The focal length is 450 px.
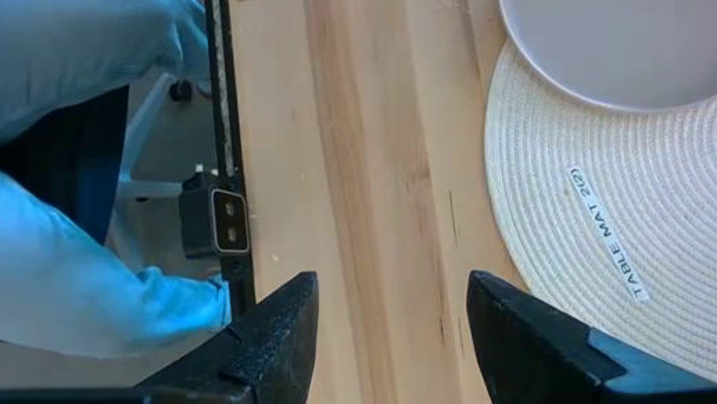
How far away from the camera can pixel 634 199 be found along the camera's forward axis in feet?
0.98

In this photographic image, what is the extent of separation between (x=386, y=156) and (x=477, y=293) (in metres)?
0.24

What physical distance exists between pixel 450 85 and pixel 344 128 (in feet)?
0.27

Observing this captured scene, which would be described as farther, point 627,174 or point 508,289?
point 627,174

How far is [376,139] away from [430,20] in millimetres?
98

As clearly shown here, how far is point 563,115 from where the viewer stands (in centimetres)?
31.4

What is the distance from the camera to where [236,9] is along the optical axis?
37.5cm

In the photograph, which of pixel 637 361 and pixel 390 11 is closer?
pixel 637 361

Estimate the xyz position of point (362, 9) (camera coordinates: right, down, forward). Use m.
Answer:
(0.003, -0.148, 0.354)

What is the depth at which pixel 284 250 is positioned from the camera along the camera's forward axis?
0.34m

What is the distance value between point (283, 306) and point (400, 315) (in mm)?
242

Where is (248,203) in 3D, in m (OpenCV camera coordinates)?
(-0.084, 0.001, 0.348)

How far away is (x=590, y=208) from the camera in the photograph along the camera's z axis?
301mm

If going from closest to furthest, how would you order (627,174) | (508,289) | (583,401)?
(583,401)
(508,289)
(627,174)

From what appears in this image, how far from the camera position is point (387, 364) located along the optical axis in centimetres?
31.1

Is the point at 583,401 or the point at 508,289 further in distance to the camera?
the point at 508,289

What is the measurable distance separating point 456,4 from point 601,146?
0.478 ft

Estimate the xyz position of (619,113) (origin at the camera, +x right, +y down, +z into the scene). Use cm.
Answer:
(17.7, -6.0, 30.7)

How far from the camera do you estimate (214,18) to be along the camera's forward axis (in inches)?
14.85

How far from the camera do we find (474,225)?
0.31m

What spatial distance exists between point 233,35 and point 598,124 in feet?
0.93

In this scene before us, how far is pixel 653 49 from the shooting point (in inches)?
12.04

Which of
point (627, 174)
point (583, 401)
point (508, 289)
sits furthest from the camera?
point (627, 174)
